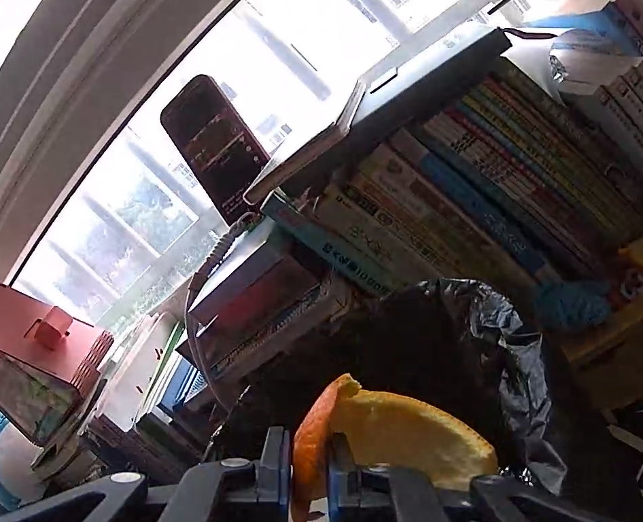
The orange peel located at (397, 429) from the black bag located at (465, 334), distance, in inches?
I get 4.8 inches.

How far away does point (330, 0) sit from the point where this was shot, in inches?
Estimated at 20.6 inches.

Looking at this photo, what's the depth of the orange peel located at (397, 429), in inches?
The orange peel located at (397, 429) sits about 5.2 inches away.

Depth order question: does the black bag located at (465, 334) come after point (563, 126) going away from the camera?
Nope

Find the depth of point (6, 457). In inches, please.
Estimated at 23.5 inches.

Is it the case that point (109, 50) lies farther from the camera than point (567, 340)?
Yep

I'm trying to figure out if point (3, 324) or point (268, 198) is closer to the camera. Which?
Point (268, 198) is nearer the lens.

